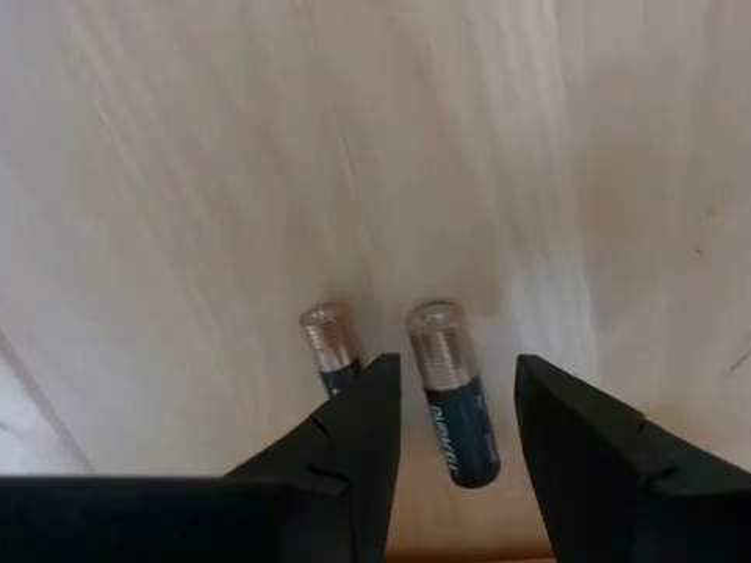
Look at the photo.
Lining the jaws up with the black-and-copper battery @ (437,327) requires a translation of 0.5 centimeters left and 0.6 centimeters up.
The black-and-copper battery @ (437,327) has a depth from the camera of 11.5 centimeters.
